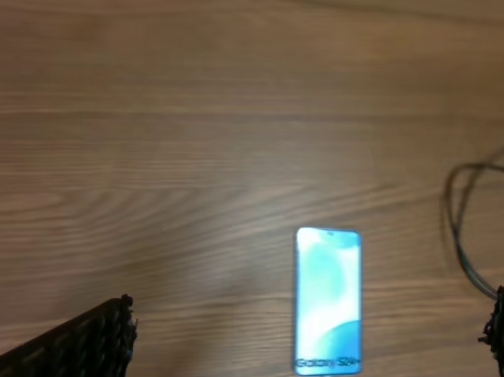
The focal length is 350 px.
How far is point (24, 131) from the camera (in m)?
0.356
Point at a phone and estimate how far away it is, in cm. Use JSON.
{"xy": [328, 246], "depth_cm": 40.4}
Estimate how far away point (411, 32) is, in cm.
50.7
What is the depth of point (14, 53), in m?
0.369
